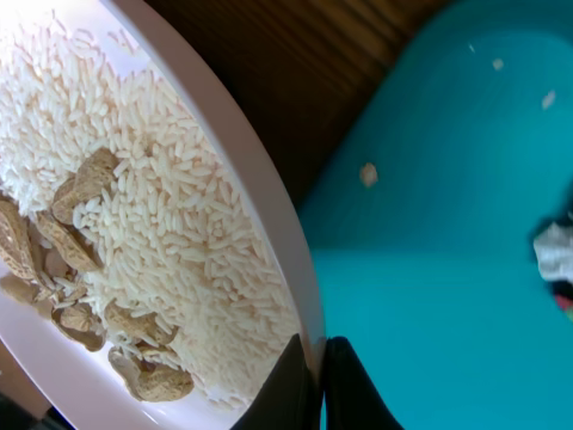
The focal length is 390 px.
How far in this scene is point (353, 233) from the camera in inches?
7.39

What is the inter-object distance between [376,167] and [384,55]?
4.7 cm

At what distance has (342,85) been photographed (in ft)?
0.542

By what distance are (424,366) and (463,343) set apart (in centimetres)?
2.6

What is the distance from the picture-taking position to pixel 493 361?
0.190 meters

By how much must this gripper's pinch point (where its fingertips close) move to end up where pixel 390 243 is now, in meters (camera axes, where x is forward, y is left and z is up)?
(0.089, -0.043, 0.021)

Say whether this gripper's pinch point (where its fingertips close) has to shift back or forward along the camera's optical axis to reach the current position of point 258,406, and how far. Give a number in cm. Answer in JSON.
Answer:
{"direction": "back", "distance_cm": 3.3}

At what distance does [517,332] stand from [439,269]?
51 millimetres

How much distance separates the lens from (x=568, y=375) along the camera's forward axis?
180mm

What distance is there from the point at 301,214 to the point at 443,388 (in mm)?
126

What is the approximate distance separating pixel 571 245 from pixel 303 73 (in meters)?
0.131

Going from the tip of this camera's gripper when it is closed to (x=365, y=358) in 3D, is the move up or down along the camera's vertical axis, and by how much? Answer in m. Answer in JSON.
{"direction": "down", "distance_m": 0.047}

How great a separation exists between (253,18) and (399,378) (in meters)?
0.198

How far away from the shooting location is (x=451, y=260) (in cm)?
17.7

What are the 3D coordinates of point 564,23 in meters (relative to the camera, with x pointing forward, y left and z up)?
(0.124, -0.095, 0.066)

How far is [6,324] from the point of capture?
0.173 metres

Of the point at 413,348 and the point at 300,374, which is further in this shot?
the point at 413,348

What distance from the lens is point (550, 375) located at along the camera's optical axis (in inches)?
7.21

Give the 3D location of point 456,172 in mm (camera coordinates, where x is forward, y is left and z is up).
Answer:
(161, -73, 18)

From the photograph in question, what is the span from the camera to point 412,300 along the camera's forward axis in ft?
0.628

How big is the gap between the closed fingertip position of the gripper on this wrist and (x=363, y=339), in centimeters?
12.6

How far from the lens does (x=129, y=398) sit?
0.557ft

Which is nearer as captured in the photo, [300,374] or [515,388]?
[300,374]

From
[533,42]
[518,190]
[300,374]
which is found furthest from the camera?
[518,190]

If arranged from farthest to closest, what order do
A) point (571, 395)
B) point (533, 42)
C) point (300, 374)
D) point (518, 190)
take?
point (571, 395) → point (518, 190) → point (533, 42) → point (300, 374)

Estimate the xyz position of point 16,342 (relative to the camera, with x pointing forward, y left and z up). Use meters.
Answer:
(0.173, 0.114, -0.054)

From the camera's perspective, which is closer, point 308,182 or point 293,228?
point 293,228
